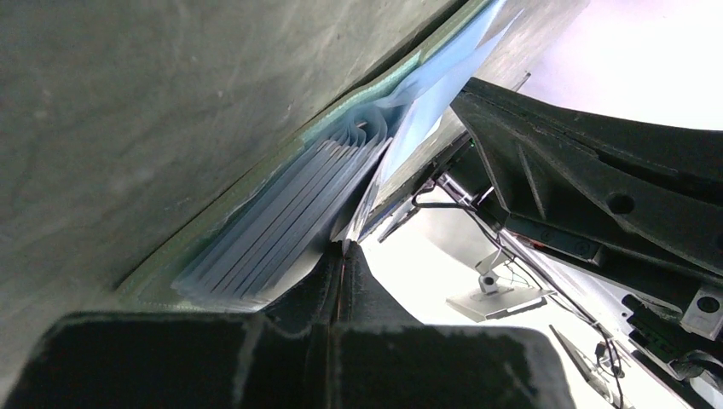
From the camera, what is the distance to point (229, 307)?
0.103m

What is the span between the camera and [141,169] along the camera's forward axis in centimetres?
6.0

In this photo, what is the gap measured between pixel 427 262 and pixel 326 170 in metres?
1.244

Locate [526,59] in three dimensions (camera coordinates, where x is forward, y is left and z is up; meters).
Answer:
(0.422, -0.192, 0.170)

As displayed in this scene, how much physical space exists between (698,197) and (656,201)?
0.057 ft

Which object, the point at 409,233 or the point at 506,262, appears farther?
the point at 409,233

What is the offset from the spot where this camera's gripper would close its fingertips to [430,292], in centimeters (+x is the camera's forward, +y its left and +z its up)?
(111.7, -24.6, -27.8)

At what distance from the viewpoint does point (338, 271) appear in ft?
0.359

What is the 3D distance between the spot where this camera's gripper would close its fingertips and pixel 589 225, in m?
0.111

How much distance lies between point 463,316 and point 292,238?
1.025 meters

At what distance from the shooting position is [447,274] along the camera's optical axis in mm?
1275

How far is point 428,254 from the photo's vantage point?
1.320 metres

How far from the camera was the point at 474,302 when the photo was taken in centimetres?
99.5

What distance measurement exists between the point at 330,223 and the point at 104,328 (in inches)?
3.50

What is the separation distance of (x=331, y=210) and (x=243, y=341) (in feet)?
0.274

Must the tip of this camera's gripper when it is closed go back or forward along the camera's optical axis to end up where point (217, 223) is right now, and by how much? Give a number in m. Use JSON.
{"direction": "back", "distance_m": 0.058}

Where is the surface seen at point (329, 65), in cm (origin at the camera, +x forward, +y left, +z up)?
(8.3, 0.7, 3.2)

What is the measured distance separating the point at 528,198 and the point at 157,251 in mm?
174

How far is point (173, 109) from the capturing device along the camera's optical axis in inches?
2.21

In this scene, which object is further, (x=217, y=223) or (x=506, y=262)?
(x=506, y=262)

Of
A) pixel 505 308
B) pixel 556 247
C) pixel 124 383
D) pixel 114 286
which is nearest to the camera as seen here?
pixel 124 383

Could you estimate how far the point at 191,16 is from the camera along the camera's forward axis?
1.83 inches

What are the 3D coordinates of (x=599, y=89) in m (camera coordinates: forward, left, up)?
(0.638, -0.419, 0.205)

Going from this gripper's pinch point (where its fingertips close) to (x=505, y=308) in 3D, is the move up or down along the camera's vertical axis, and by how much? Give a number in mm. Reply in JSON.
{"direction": "down", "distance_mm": 217}

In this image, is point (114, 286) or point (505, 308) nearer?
point (114, 286)

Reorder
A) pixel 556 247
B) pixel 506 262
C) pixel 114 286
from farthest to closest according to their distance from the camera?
1. pixel 506 262
2. pixel 556 247
3. pixel 114 286

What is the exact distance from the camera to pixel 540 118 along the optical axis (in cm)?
15.0
